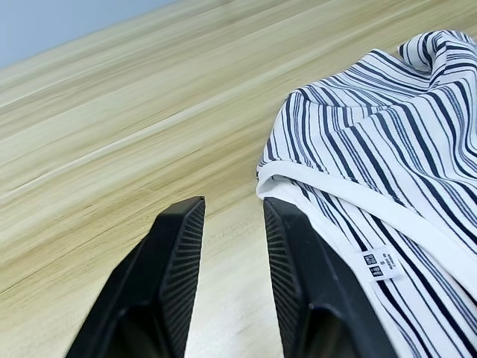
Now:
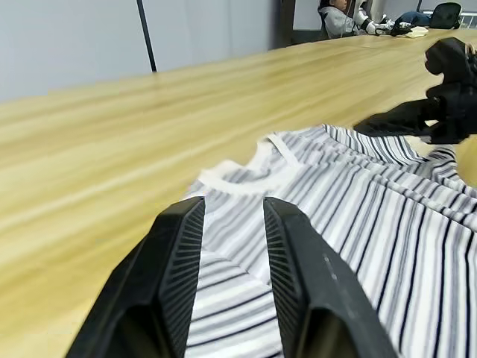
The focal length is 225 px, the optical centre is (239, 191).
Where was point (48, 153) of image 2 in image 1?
[133, 82]
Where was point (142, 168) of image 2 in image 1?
[226, 92]
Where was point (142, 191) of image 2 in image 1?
[230, 117]
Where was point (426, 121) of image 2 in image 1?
out of view
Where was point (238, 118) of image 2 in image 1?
[336, 23]
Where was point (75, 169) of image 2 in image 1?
[160, 97]
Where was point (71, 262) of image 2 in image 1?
[170, 187]
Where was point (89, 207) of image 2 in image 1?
[179, 135]
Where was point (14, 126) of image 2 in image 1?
[99, 59]
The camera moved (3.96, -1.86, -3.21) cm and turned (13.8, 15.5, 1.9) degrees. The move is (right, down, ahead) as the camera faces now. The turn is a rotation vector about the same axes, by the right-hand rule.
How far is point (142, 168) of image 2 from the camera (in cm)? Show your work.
Same point in image 1: (226, 92)
Lens distortion: small
With the camera's turn undone = (226, 92) rotated by (-13.8, -15.5, -1.9) degrees = (163, 150)
Disparity in x = 163 - 142 = 21 px
Pixels from centre = 163 - 239 = -76 px
Depth = (focal length * move right - pixels from centre * move ahead) / disparity = (225 * 3.96 - (-76) * (-3.21)) / 21 = (891 - 243.96) / 21 = 647.04 / 21 = 30.8 cm
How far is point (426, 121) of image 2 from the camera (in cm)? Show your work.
Same point in image 1: out of view, so can't triangulate
Depth: about 29.8 cm
